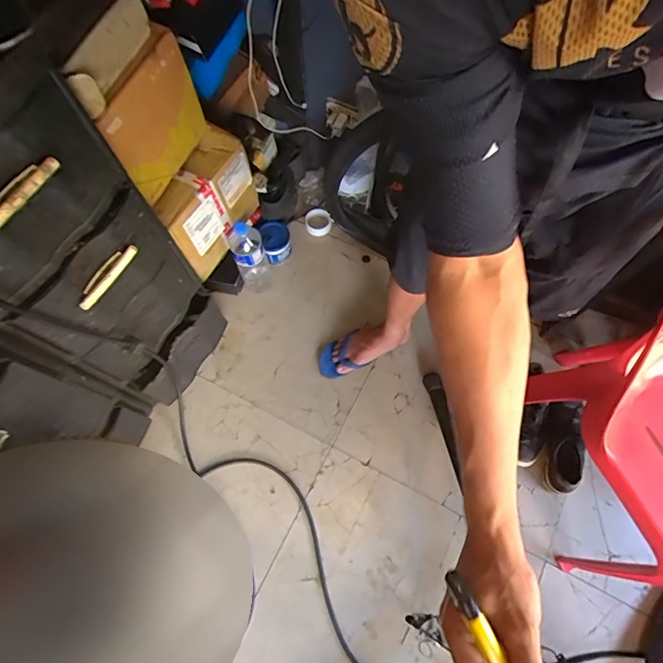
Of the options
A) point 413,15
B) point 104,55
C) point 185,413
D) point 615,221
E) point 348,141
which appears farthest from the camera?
point 185,413

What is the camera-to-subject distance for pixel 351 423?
119.2cm

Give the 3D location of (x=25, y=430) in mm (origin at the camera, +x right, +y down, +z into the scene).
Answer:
(-519, 169, 727)

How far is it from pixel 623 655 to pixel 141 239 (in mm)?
1383

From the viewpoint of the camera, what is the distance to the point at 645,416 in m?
0.786

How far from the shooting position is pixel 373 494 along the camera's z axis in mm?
1120

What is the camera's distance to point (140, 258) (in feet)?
2.780

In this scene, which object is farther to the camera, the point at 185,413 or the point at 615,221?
the point at 185,413

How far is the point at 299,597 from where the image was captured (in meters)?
1.033

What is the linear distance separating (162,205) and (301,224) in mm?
558

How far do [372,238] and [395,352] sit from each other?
353 millimetres

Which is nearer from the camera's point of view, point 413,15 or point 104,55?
point 413,15

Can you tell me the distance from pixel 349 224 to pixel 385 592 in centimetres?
100.2

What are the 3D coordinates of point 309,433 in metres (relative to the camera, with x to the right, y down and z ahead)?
(-0.062, 0.285, 1.195)

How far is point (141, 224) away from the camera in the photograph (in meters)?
0.820

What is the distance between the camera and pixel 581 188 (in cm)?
53.8

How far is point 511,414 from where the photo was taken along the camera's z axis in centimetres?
36.7

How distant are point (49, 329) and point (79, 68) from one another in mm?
407

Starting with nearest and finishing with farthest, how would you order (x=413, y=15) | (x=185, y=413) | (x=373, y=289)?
(x=413, y=15)
(x=185, y=413)
(x=373, y=289)

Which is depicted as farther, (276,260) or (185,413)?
(276,260)

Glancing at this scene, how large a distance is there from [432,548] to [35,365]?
967mm

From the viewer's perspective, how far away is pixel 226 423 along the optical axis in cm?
120.7

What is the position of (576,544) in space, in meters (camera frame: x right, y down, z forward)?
(0.622, 0.541, 1.081)
